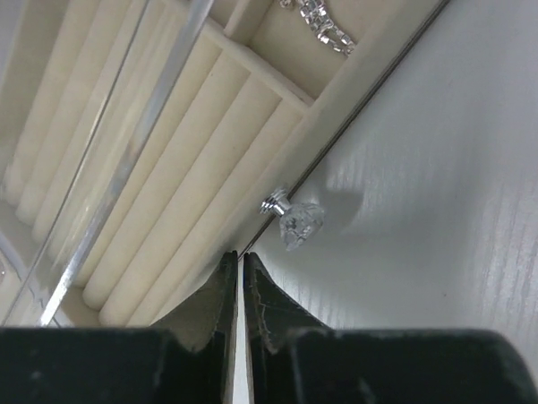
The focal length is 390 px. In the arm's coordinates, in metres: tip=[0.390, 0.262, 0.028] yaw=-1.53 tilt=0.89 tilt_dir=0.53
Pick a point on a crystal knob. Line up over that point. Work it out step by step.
Crystal knob: pixel (300, 224)
Going straight down, the gripper lands at: (256, 252)
Gap right in the picture ~ 0.025 m
Gap up in the picture ~ 0.016 m
Picture right, in the arm's axes = (cos(yaw), sin(yaw)) = (cos(-1.53), sin(-1.53)) = (0.041, -0.999)
Picture up, in the arm's axes = (-sin(yaw), cos(yaw)) = (0.999, 0.041)
Move = gap right * picture right + gap up * picture up = 0.025 * (0.041, -0.999) + 0.016 * (0.999, 0.041) = (0.017, -0.024) m
New position = tip + move = (0.390, 0.262) + (0.017, -0.024) = (0.407, 0.238) m
Distance to move = sqrt(0.017**2 + (-0.024)**2) = 0.029 m
Lined up before moving (within 0.02 m)? 0.029 >= 0.02, so no
